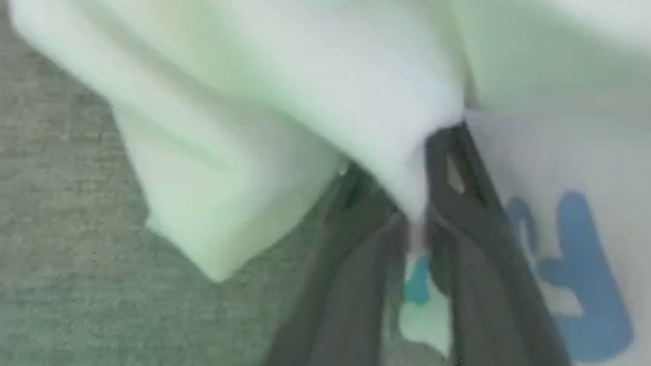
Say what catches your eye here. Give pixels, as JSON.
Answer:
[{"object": "light-blue logo", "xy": [582, 268]}]

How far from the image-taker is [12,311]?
102mm

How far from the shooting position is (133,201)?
10.1cm

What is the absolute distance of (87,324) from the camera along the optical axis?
0.104 meters

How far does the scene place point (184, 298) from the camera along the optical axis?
10.5 cm

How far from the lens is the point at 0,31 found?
0.314 ft

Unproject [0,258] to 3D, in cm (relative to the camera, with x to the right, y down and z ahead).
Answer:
(-5.0, 1.1, 10.1)

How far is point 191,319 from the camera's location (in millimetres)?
105

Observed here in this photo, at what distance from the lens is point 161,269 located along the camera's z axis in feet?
0.340

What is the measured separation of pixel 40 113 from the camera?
0.322 feet
